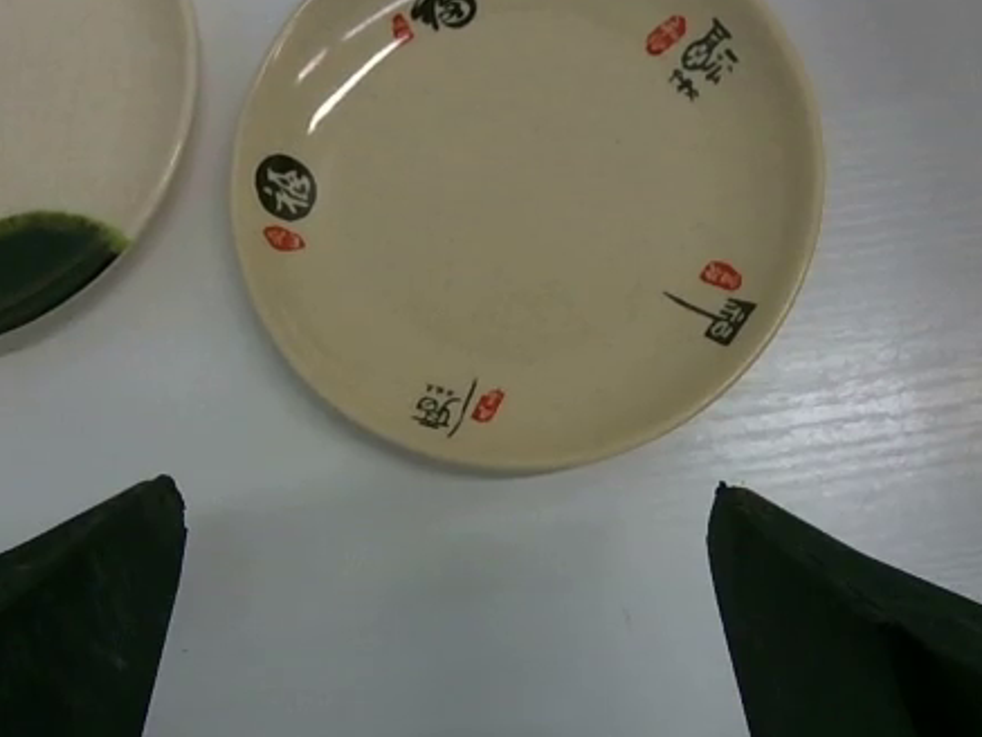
Operator: The cream plate at (529, 171): how far in front of the fingers, along the direction the hand points? Round it.
Robot: 12 centimeters.
Operator: For alignment with the cream plate at (529, 171), what lateral step should the arm take? Round it.
Robot: Right 2 centimeters.
